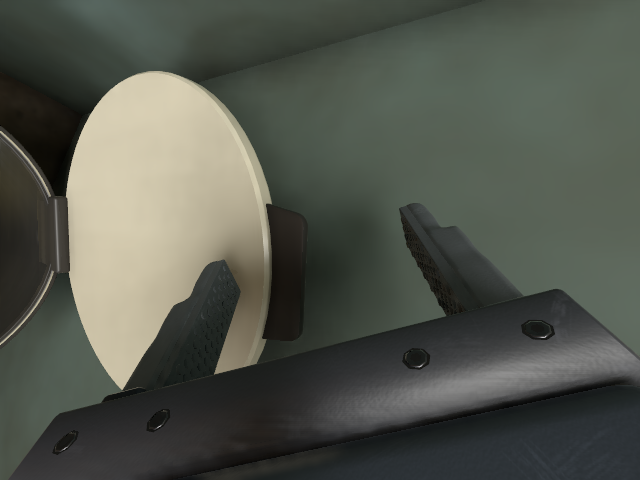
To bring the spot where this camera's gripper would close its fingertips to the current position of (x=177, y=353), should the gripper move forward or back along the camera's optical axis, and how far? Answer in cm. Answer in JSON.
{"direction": "back", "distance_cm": 5.3}

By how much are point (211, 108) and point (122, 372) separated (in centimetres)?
22.2

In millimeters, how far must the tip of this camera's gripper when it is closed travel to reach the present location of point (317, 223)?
87

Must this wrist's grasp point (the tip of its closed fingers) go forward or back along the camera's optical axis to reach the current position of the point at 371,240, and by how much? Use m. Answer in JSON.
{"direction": "forward", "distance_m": 0.057}

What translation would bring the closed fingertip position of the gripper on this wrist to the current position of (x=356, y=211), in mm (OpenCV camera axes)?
(27, -25, 70)

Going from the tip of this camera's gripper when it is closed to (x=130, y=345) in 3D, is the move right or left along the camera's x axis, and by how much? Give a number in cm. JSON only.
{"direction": "left", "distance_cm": 14.7}

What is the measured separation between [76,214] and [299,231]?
0.789ft

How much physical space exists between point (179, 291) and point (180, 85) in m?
0.132

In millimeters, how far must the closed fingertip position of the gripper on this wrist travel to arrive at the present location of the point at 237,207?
60

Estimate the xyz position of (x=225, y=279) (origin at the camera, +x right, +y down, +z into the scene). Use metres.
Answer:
(-0.043, 0.018, 0.150)

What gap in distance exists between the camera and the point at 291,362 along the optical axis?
0.067 m

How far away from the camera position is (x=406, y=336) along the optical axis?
0.064m

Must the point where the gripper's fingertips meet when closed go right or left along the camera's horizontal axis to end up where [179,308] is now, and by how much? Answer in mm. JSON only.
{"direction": "left", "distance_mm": 51}

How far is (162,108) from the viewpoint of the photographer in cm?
21.9

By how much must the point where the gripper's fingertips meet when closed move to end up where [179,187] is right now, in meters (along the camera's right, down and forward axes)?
(-0.089, -0.040, 0.059)

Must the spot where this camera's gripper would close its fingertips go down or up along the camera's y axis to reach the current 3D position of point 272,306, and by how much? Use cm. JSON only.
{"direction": "down", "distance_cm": 3.1}

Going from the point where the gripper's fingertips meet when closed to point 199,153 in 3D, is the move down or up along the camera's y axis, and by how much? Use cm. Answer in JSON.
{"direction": "up", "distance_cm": 5.8}

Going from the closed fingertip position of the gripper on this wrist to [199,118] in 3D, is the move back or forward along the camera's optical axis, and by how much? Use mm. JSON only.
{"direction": "forward", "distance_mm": 44}

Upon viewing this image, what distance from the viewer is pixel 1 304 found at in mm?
332

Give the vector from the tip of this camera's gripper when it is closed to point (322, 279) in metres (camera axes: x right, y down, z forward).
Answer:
(0.004, 0.021, 0.069)
